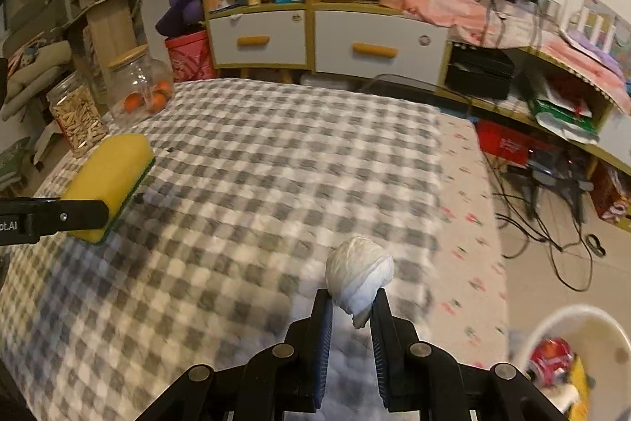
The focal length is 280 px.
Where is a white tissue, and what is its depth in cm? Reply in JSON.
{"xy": [358, 269], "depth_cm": 11.2}
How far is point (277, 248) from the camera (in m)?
0.222
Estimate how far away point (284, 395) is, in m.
0.062
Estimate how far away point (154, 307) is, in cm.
18.0
